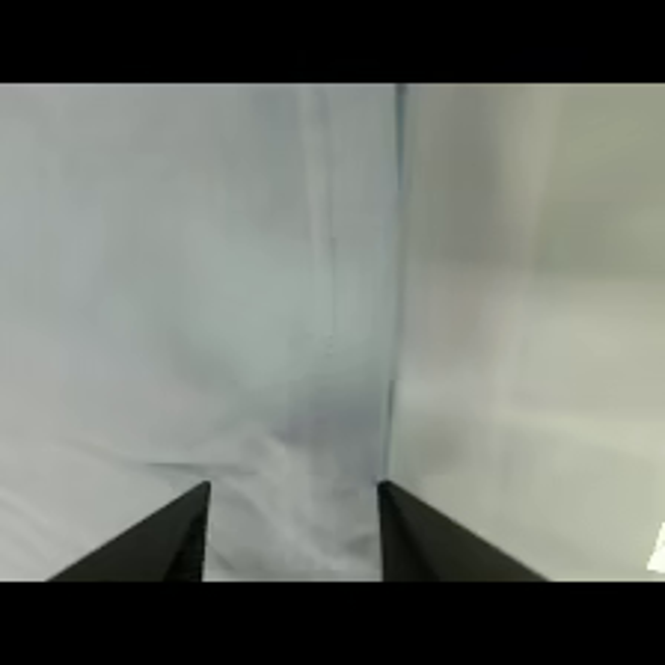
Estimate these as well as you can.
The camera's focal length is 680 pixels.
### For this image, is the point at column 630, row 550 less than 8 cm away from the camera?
No

